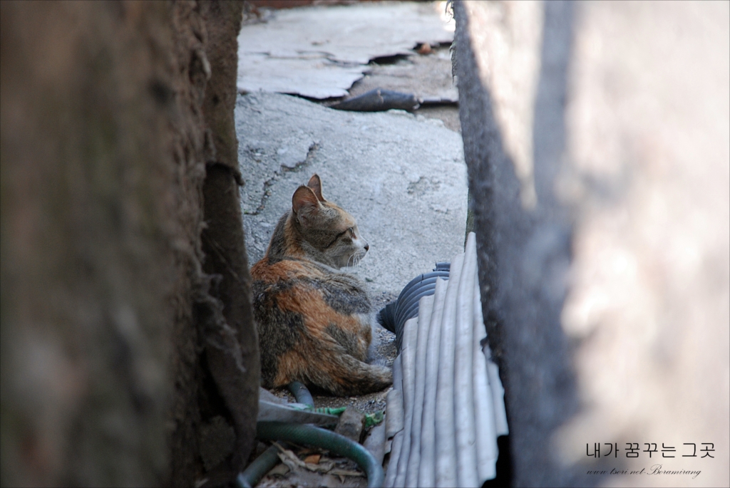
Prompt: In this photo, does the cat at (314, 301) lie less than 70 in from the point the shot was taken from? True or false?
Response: true

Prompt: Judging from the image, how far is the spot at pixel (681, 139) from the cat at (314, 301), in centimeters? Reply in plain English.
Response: The segment joining the spot at pixel (681, 139) and the cat at (314, 301) has a length of 64.0 cm.

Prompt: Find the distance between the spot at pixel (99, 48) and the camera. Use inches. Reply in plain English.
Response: From the viewpoint of this photo, the spot at pixel (99, 48) is 22.8 in away.

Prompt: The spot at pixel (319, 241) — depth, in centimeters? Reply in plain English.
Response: Looking through the camera, the spot at pixel (319, 241) is about 135.1 cm away.

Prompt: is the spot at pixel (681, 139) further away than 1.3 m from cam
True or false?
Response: false

